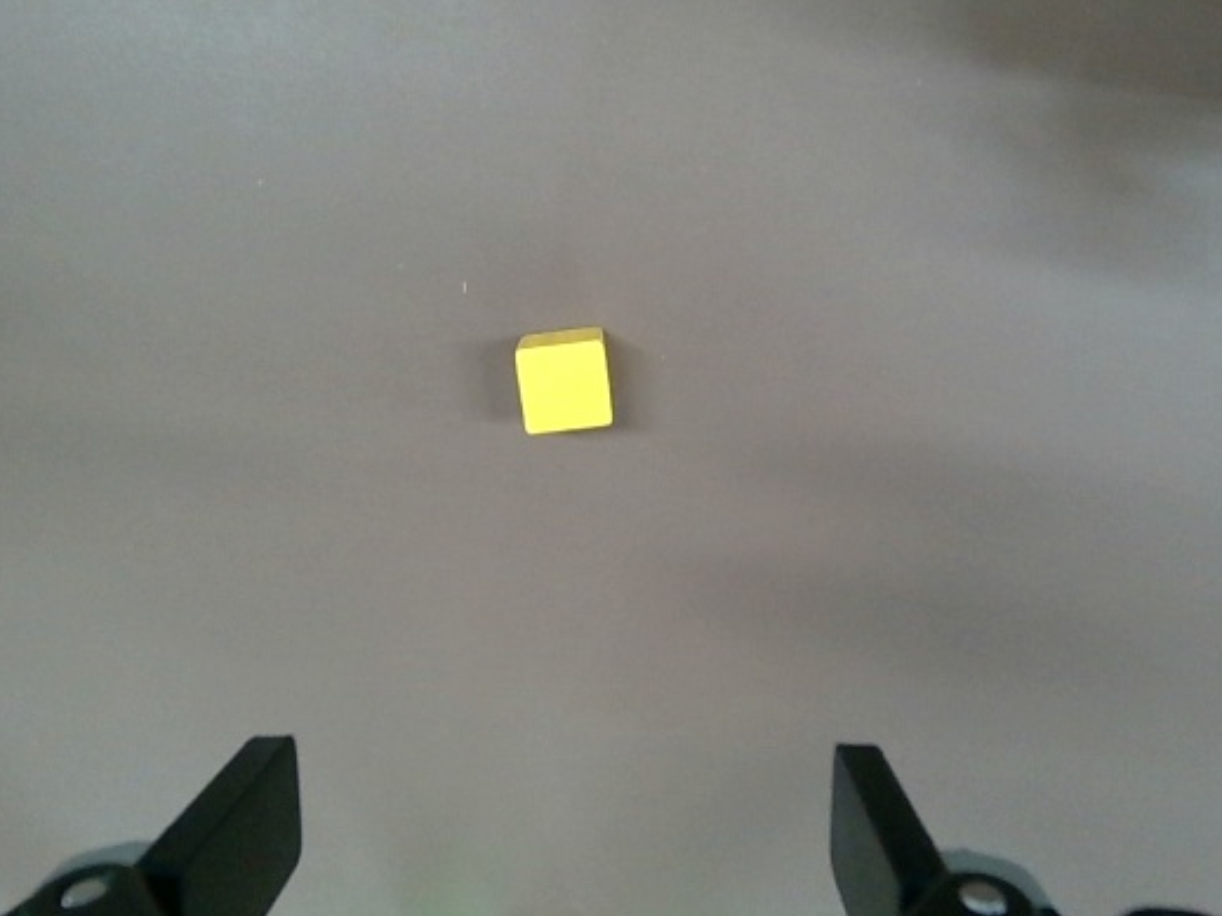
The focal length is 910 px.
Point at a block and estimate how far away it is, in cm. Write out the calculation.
Location: (563, 382)
Edges: (519, 387), (610, 376)
Apparent span = sqrt((610 - 519)^2 + (387 - 376)^2) = 92 px
Real span: about 5.1 cm
Depth = focal length * real span / apparent span = 910 * 5.1 / 92 = 50.4 cm
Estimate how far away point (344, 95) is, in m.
0.515
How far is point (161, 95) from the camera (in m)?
0.514
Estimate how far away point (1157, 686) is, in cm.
61.5
